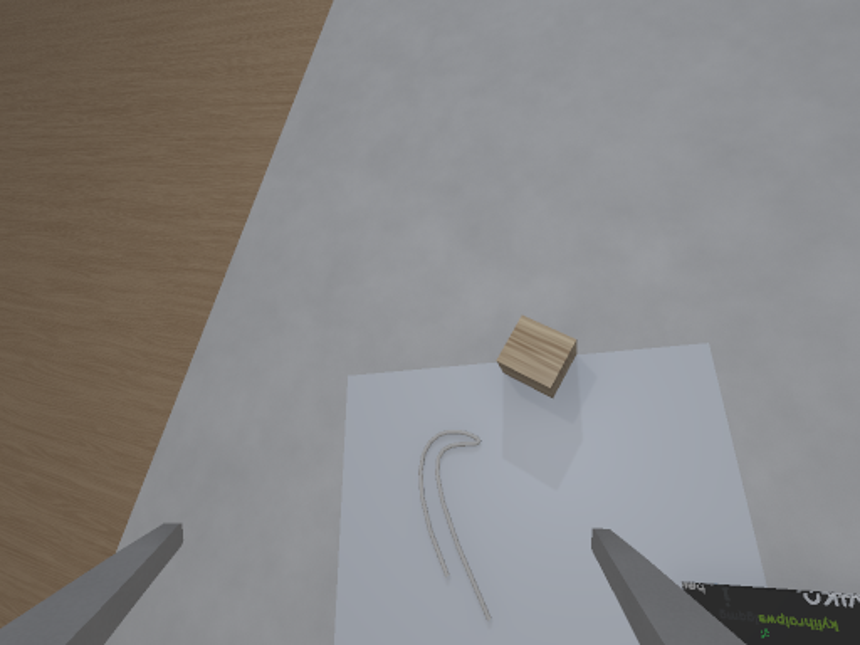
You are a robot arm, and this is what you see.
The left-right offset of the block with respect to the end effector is 9.1 cm right.
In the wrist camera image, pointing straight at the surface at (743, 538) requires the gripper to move down.
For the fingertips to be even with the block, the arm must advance 22.0 cm.
